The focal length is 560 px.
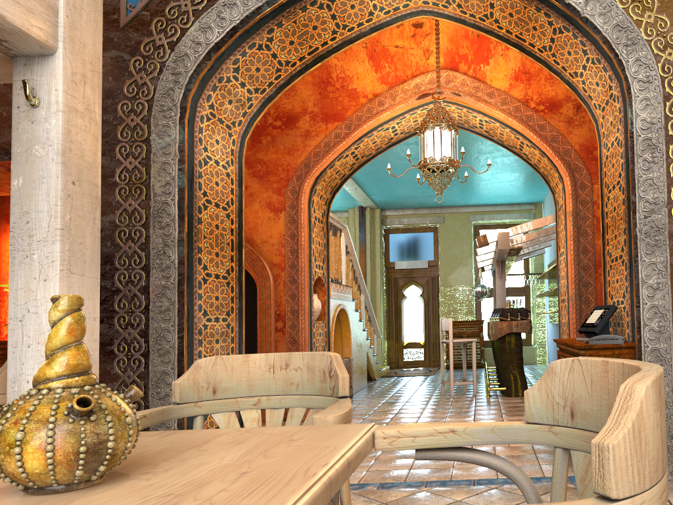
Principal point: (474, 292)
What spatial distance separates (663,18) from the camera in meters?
4.51

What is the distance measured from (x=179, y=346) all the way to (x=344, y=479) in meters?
3.93

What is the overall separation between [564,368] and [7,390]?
7.76ft

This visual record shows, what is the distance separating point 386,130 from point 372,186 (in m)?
4.82

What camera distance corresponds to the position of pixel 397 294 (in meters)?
15.7

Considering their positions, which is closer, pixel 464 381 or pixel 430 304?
pixel 464 381

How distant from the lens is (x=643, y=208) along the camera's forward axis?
4.36m

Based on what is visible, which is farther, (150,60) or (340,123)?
(340,123)

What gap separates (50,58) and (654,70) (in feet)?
12.7

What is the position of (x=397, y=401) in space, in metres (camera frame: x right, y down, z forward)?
(-1.17, 1.77, 9.12)

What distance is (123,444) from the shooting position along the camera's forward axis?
3.24 ft

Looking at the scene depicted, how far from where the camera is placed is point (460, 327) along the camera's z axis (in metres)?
14.8

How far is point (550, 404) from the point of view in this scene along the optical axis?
1.35 m

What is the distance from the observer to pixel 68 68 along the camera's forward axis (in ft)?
7.92

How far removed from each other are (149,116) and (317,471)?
4.59 metres

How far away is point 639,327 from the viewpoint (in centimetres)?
440

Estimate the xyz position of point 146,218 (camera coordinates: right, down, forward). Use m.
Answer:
(-2.63, -0.60, 4.51)

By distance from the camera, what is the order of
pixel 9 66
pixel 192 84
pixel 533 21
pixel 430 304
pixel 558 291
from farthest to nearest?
1. pixel 430 304
2. pixel 558 291
3. pixel 533 21
4. pixel 192 84
5. pixel 9 66

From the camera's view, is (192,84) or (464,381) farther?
(464,381)

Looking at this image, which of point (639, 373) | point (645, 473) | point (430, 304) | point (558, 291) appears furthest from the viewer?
point (430, 304)

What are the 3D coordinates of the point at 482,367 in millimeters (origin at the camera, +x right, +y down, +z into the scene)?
(315, 1989, 14802)

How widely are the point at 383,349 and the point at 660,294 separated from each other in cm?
1182

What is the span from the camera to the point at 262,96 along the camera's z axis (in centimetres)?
549
